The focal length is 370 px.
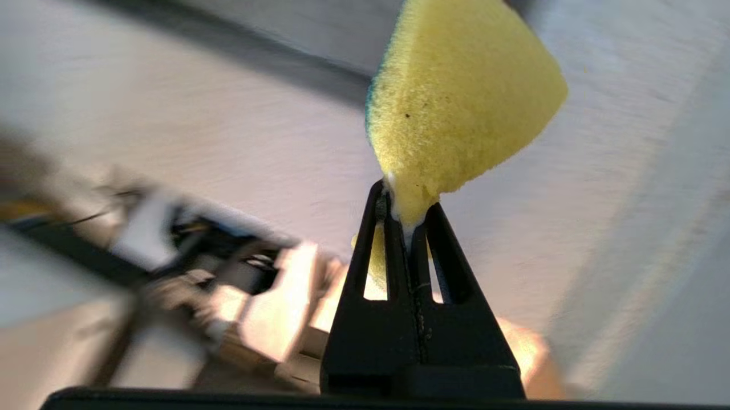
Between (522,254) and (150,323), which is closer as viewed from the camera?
(522,254)

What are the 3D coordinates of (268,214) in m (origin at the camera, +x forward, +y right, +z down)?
(0.264, -0.070, 0.008)

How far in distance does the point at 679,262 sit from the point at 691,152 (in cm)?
7.7

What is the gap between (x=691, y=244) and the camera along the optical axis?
0.793 ft

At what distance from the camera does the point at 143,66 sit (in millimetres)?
242

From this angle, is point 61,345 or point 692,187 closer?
point 692,187

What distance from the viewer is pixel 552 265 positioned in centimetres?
25.2

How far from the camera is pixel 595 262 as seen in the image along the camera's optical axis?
24.9 centimetres

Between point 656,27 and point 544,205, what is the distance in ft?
0.384

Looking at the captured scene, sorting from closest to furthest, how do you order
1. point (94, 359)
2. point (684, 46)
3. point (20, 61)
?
point (684, 46), point (20, 61), point (94, 359)

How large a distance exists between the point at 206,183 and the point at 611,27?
0.275 metres

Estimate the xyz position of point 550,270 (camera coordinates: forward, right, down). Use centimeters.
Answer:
(25.3, 12.8, 4.6)

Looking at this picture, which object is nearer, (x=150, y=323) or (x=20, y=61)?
(x=20, y=61)

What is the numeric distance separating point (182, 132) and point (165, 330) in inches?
7.45

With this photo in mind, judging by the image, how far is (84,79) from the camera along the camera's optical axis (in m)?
0.249

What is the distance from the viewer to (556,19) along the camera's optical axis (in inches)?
8.36

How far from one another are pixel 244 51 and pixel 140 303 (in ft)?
0.817

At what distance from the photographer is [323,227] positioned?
0.262 m

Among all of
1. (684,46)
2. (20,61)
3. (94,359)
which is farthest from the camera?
(94,359)

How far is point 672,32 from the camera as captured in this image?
20.7 centimetres

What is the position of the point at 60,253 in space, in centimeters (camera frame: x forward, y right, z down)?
(33.7, -28.3, 4.6)

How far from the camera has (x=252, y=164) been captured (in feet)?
0.835

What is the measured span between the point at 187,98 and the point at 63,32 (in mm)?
91
